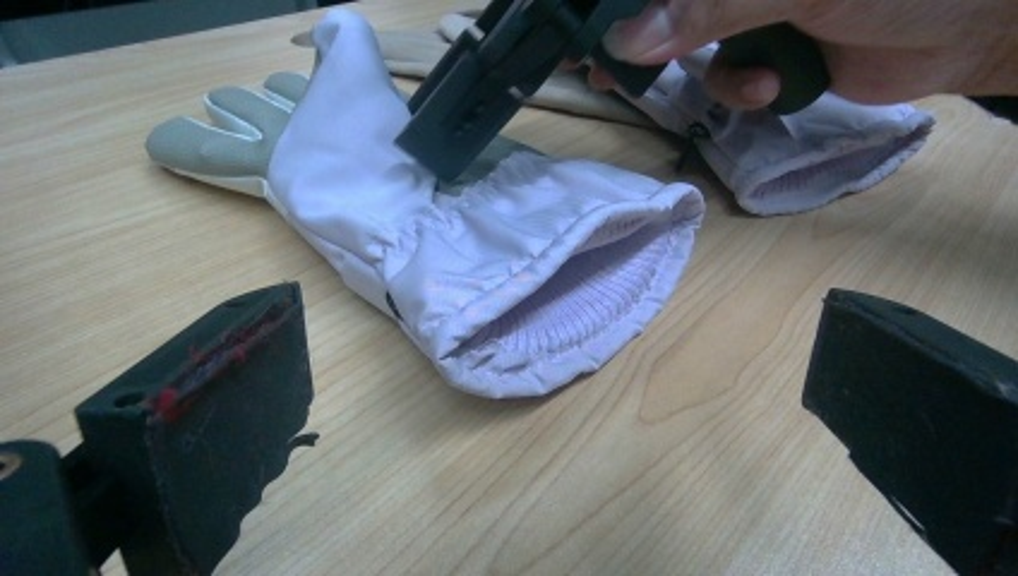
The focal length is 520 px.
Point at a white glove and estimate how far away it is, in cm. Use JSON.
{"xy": [522, 270], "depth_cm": 13.9}
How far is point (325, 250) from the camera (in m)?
0.180
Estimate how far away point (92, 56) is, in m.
0.382
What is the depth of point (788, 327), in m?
0.178
